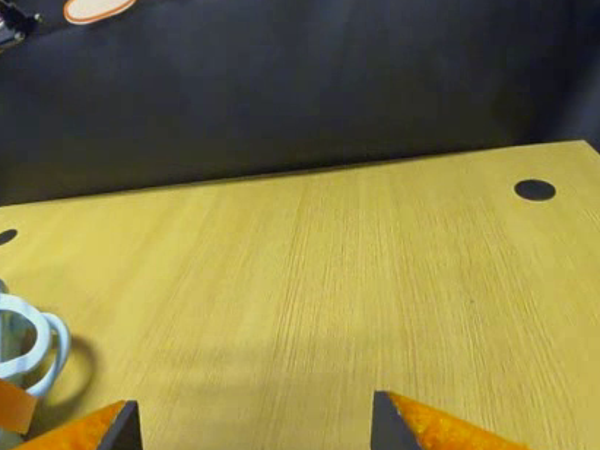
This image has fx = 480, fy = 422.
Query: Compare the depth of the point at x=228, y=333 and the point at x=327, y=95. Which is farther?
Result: point at x=327, y=95
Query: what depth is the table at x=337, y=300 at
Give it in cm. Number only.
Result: 47.9
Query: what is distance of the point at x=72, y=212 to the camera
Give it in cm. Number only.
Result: 77.5
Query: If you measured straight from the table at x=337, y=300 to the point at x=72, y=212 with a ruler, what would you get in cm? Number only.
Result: 54.7
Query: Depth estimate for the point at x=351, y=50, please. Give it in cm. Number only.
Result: 63.0
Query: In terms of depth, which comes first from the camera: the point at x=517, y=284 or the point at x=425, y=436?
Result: point at x=425, y=436
